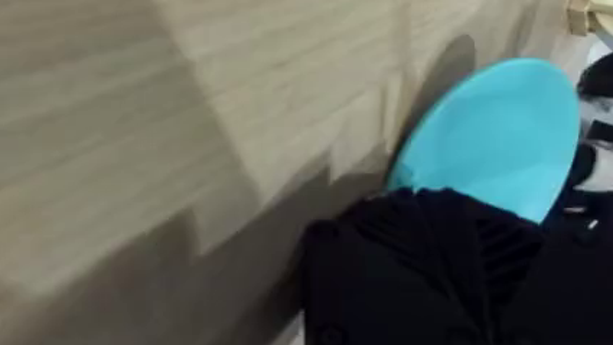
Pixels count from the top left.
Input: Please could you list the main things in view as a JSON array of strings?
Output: ["turquoise plate", "black gripper", "light wood-grain surface", "dark objects at the right edge", "pale wooden piece in the top right corner"]
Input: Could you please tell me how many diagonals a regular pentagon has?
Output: A regular pentagon has five diagonals.
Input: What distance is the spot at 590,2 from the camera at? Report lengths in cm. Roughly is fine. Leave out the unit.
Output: 49
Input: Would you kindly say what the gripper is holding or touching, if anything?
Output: A turquoise plate
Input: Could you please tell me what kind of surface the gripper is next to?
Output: A pale wood-grain surface
